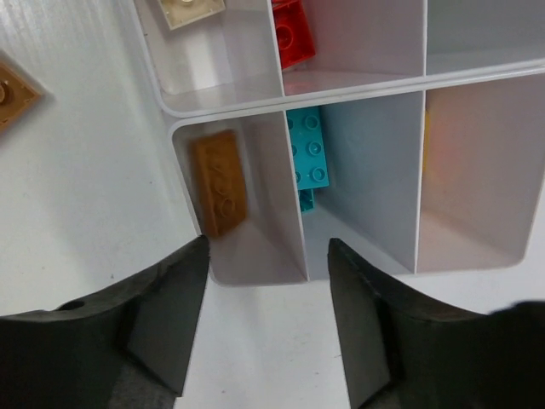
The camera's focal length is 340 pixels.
**From the camera's view, to catch the brown lego at pixel column 18, row 95 before it topples sideways into the orange-brown lego at pixel column 216, row 159, put the support on its right or left side?**
right

**If I exchange the positions of the teal lego at pixel column 303, row 121 and the brown lego at pixel column 18, row 95, which way does the teal lego at pixel column 303, row 121 travel in this photo, left or right?**
left

**If you packed items into a bag while scanning the picture left to right, would the teal lego at pixel column 303, row 121 go in after the orange-brown lego at pixel column 216, row 159?**
yes

**With y measured downward from the top of the image, whose center has the higher y number, the teal lego at pixel column 303, row 121 or the red lego at pixel column 295, row 44?**
the teal lego

